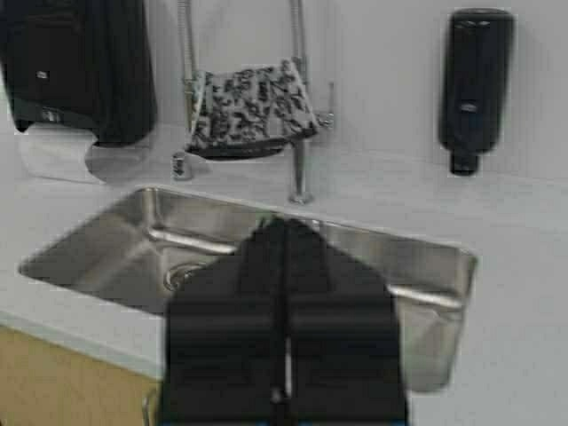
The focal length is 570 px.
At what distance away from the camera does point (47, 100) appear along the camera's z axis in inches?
44.39

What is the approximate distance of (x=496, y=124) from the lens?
0.912 m

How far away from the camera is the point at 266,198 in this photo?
114.0 cm

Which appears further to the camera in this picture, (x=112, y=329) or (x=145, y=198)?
(x=145, y=198)

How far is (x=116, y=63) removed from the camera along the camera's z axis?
108.1 cm

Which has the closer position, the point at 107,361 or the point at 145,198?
the point at 107,361

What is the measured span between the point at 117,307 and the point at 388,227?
1.585 ft

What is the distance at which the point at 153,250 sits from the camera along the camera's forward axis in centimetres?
120.3

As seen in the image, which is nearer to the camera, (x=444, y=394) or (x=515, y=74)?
(x=444, y=394)

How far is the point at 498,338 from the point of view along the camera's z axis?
0.765m

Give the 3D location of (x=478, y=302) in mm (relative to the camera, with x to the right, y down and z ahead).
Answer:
(254, 149, 835)

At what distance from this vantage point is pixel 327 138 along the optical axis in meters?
1.110

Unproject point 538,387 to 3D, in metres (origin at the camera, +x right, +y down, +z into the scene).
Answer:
(0.282, 0.227, 0.686)

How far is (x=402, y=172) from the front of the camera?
1.078 metres

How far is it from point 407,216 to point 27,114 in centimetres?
79.8

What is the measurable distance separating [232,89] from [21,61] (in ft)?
1.541

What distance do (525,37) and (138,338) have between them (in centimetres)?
74.3

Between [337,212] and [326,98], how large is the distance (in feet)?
0.713

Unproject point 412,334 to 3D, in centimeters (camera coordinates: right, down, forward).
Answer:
(18.2, 22.9, 97.3)

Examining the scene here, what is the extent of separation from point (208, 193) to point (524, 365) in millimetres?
690

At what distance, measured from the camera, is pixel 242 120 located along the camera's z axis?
3.264 ft
